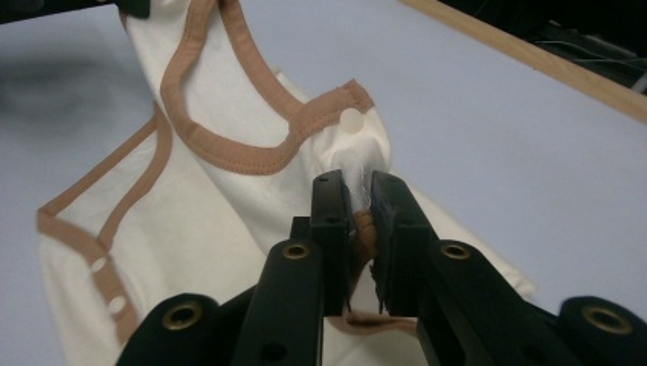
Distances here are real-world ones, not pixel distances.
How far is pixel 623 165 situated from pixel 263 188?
0.989ft

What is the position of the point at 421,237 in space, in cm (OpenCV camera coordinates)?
(2.2, 1.2, 7.5)

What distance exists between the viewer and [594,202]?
24.2 cm

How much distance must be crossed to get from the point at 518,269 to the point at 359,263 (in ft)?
0.54

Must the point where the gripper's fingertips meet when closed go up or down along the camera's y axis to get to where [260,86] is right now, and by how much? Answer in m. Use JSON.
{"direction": "up", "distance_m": 0.052}

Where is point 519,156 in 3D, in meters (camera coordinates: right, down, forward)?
(0.161, -0.022, 0.270)

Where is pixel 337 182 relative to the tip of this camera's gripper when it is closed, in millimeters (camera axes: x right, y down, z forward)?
(-5, -7, -17)

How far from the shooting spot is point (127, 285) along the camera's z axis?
186 millimetres

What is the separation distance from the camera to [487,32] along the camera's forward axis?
46.5 centimetres

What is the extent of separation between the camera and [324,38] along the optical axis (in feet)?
1.28

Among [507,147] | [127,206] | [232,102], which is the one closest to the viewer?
[232,102]

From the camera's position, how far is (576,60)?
5.262 ft

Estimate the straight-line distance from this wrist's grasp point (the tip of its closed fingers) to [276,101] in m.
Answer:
0.06

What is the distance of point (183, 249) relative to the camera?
205 mm

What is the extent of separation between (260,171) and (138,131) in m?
0.19

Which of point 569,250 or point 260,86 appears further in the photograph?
point 569,250

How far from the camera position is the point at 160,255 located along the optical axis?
0.20m

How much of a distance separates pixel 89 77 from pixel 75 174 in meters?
0.14

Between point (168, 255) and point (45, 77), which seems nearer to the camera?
point (168, 255)

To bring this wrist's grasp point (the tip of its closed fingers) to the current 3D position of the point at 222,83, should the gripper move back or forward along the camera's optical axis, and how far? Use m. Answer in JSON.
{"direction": "forward", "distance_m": 0.049}

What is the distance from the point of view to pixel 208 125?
0.497 feet

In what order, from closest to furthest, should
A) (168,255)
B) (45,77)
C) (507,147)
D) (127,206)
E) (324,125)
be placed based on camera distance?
1. (324,125)
2. (168,255)
3. (127,206)
4. (507,147)
5. (45,77)

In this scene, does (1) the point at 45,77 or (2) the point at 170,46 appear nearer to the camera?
(2) the point at 170,46

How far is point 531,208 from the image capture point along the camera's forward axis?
0.773ft

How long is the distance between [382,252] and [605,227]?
23.2cm

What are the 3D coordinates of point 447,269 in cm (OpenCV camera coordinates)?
(2.4, 1.7, 6.5)

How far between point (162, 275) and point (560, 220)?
0.866 ft
